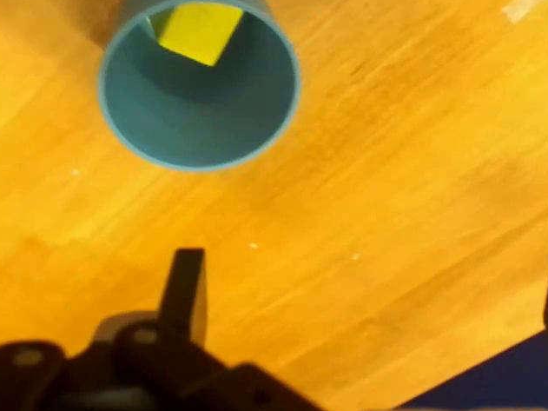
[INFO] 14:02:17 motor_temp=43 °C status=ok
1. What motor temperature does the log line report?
43 °C
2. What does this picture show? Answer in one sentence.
It shows a close view of a wooden surface holding a blue-grey cup-like container with something yellow inside, with part of a dark gripper at the edge.
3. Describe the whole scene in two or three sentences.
A blue-grey, round, open container sits on a wooden surface with a yellow object inside it. Dark gripper parts reach in from the lower left, and a dark blue area shows in the bottom right corner.
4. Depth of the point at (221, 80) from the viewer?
About 273mm from the camera.
